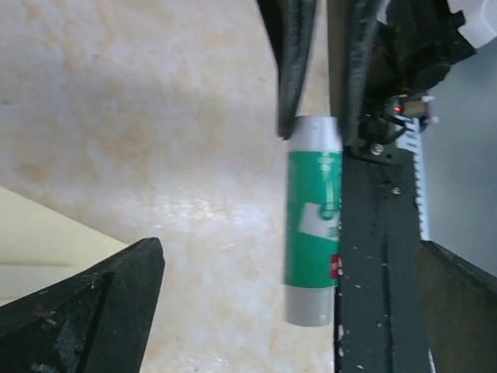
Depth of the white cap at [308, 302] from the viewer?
The distance between the lens and the white cap at [308, 302] is 15.2 centimetres.
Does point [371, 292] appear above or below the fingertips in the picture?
In the picture, point [371, 292] is below the fingertips.
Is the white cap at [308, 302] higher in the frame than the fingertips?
No.
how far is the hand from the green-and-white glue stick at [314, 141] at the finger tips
The gap from the gripper tips to the green-and-white glue stick is around 4.0 centimetres.
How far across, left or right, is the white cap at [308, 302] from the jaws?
Lining my fingers up with the white cap at [308, 302] takes a sideways move of 0.8 centimetres to the right.
